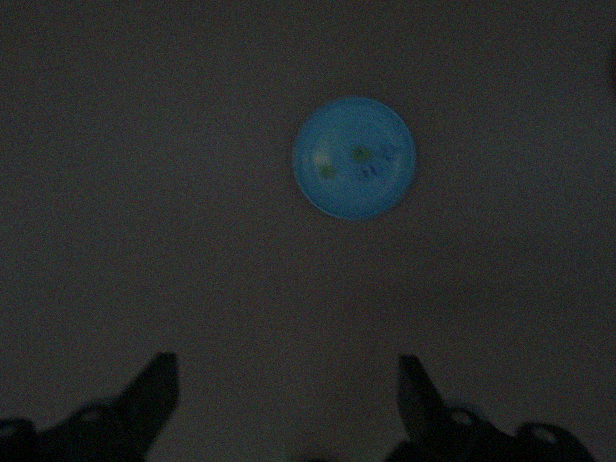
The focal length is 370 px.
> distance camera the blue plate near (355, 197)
63 cm.
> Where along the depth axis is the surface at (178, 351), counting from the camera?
70 cm.
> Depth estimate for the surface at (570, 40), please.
59 cm.
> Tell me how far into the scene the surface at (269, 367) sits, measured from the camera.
69 cm.
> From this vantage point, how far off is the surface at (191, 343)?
69 cm.
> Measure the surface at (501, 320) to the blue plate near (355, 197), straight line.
34 cm.
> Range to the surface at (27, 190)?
67 cm.
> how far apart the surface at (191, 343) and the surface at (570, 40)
82 cm.
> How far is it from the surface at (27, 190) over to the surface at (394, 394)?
77 cm.
